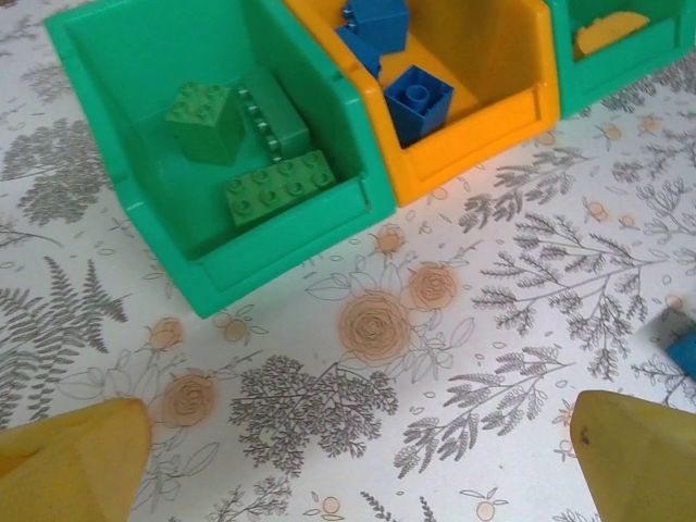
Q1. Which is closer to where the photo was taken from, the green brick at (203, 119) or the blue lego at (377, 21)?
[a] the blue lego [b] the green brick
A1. b

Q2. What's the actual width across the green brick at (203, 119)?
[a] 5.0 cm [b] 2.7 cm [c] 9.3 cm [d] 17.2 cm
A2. a

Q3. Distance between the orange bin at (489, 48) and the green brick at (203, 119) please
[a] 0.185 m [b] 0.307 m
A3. a

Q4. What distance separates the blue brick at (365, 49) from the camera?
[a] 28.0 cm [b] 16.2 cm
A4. a

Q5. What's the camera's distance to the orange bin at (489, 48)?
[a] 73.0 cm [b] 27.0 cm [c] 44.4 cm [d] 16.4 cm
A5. b

